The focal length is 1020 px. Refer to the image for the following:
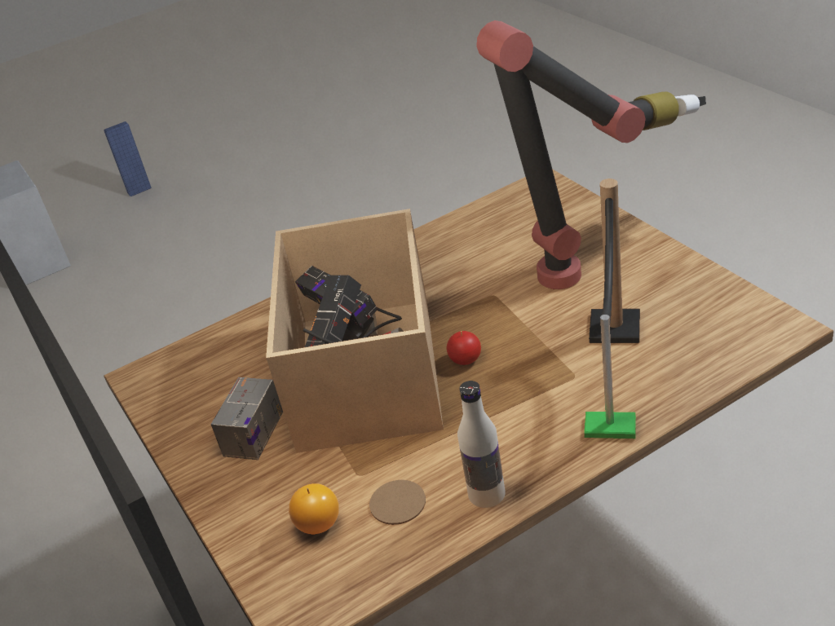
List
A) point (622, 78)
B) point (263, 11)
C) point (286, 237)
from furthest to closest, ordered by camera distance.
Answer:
point (263, 11)
point (622, 78)
point (286, 237)

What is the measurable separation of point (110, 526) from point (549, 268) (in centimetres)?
139.1

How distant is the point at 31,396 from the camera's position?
3.135 metres

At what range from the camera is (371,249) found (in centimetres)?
197.1

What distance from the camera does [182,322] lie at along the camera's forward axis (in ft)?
10.905

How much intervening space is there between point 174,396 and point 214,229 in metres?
1.892

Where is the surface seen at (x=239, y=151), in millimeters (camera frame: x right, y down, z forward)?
(-740, -673, 4226)

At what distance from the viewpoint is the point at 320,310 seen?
1.775 meters

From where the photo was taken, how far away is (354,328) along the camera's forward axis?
6.030 ft

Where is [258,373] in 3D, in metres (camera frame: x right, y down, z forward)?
(-0.308, 0.117, 1.963)

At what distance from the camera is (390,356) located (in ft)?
5.435

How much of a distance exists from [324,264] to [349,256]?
0.051 m

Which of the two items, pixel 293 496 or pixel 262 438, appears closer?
pixel 293 496

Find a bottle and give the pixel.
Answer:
(479, 450)

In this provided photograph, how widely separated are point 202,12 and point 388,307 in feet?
13.368

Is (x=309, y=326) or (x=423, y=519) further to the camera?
(x=309, y=326)

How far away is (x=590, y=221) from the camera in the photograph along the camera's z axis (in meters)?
2.202

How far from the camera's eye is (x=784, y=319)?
73.05 inches
